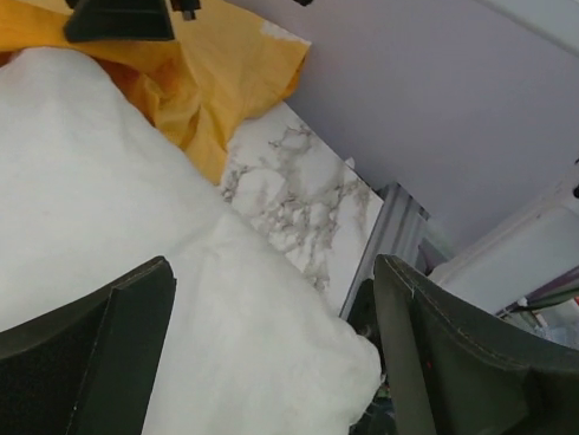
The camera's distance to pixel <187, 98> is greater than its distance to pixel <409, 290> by 14.3 in.
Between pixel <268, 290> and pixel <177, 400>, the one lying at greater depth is pixel <268, 290>.
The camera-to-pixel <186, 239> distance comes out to 10.1 in.
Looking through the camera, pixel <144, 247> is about 9.3 in away.
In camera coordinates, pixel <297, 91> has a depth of 28.3 in.
